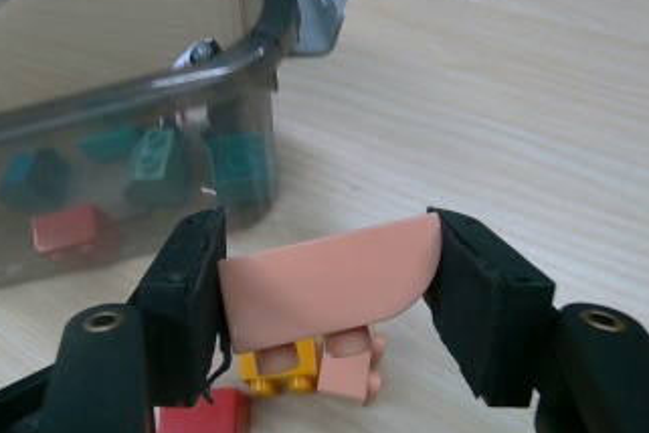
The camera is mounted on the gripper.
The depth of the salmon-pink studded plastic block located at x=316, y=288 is 8.8 cm.
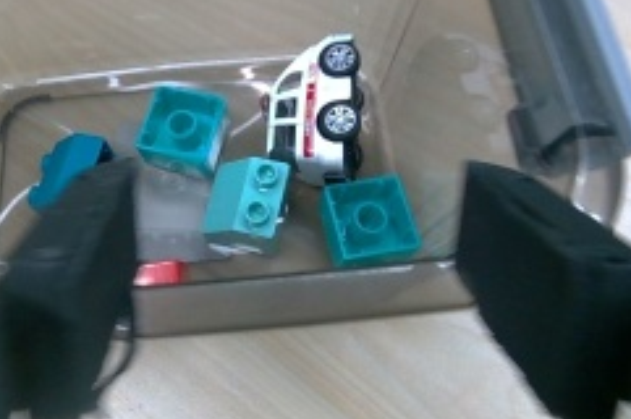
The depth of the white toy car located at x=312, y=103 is 22.8 cm.
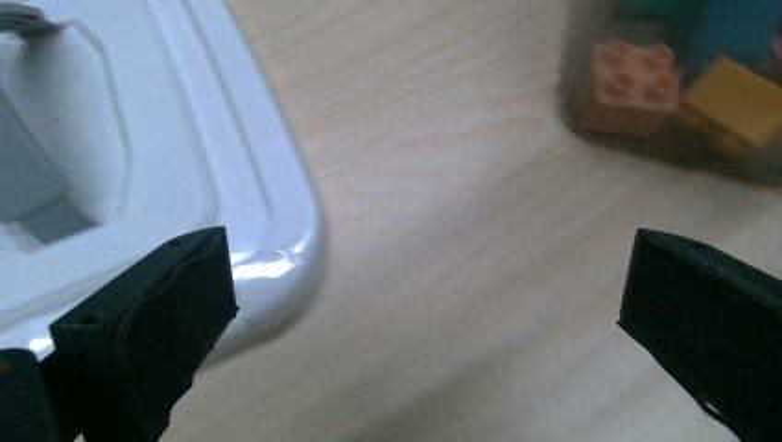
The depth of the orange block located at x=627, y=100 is 17.0 cm.
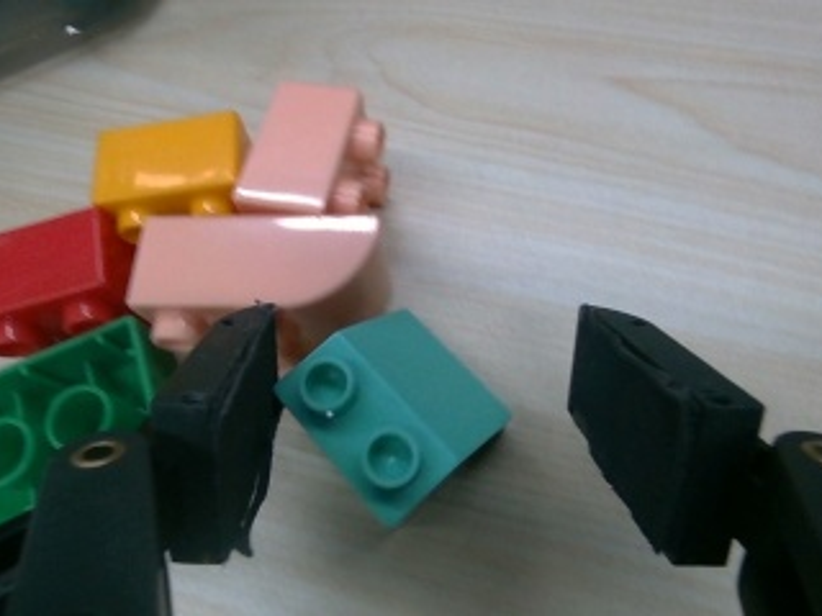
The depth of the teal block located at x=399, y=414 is 9.2 cm.
